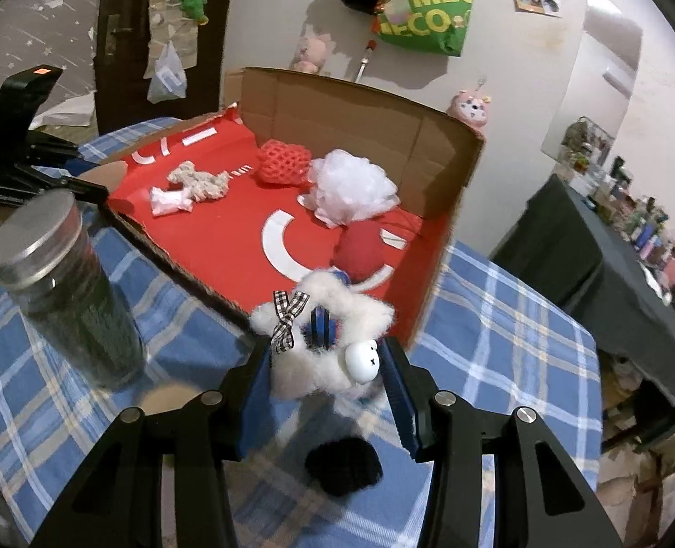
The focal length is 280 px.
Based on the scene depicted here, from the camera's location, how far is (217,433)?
0.205ft

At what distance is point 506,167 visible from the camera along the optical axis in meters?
0.98

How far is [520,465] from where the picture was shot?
4.6 centimetres

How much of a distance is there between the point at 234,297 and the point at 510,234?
1.29 meters

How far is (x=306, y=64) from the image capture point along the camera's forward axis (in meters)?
1.02

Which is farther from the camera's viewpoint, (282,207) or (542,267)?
(542,267)

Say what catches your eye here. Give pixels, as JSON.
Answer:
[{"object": "lidded glass jar", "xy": [66, 295]}]

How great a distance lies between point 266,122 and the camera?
376 millimetres

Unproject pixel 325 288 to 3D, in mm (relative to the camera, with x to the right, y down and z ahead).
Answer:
(-5, 7, 129)

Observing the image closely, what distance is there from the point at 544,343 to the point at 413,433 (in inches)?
10.96

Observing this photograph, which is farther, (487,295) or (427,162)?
(427,162)

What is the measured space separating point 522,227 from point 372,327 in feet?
3.96

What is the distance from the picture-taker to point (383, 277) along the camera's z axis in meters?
0.27

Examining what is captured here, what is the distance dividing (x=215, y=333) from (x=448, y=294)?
0.710 ft

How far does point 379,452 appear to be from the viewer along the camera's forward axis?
15.6 cm

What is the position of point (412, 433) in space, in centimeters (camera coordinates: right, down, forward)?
(2.1, 4.3, 6.6)

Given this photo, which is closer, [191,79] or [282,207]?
[282,207]

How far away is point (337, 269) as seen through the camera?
24.8 centimetres
